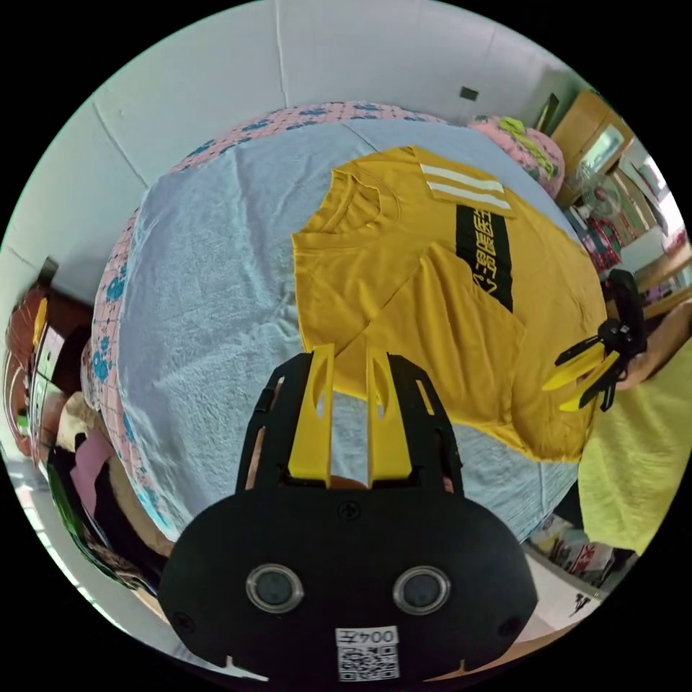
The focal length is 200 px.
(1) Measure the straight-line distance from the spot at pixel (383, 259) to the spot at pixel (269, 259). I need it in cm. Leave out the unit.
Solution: 16.1
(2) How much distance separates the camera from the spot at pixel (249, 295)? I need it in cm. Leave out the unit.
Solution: 25.3
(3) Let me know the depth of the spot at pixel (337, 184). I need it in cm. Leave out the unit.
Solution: 28.9
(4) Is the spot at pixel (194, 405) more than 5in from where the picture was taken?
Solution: Yep
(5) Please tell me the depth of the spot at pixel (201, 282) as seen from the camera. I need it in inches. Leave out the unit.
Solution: 10.0
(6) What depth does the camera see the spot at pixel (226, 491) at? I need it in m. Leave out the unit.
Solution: 0.209
